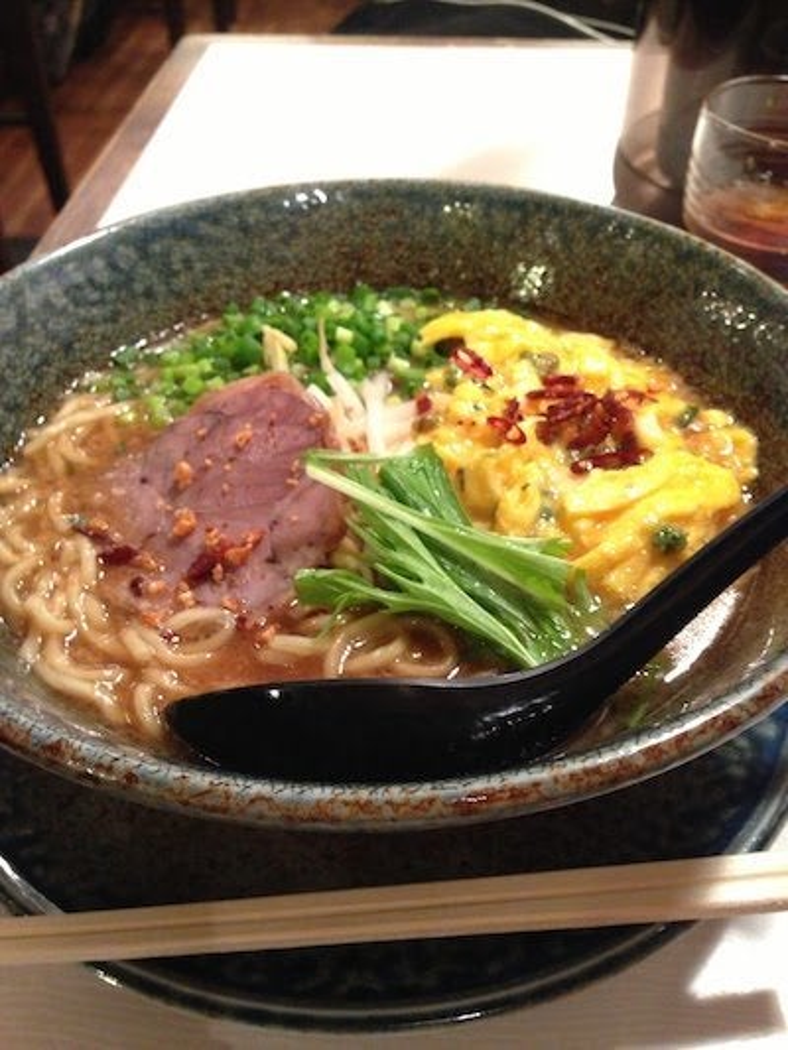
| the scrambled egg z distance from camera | 43.7 centimeters. |
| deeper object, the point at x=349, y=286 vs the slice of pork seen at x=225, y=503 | The point at x=349, y=286. |
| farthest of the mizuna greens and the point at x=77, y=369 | The point at x=77, y=369. |
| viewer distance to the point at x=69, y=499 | 44.5 centimeters. |
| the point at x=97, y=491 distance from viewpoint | 44.7 centimeters. |
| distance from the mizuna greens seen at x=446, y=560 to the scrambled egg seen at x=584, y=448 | 6.1 centimeters. |
